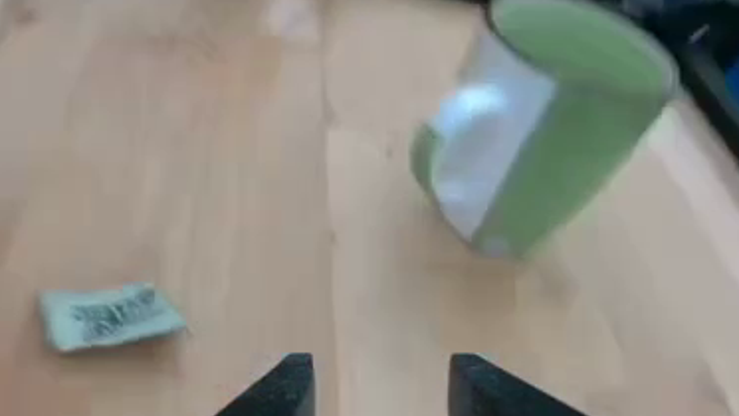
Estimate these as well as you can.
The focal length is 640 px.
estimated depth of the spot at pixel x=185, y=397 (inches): 9.0
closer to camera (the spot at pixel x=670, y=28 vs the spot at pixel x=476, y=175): spot at pixel x=476, y=175
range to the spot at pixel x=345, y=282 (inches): 11.5
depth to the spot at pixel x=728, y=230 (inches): 16.3
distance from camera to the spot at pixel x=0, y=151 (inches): 11.5
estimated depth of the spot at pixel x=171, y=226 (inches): 11.4
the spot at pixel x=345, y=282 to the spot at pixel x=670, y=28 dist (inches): 17.2
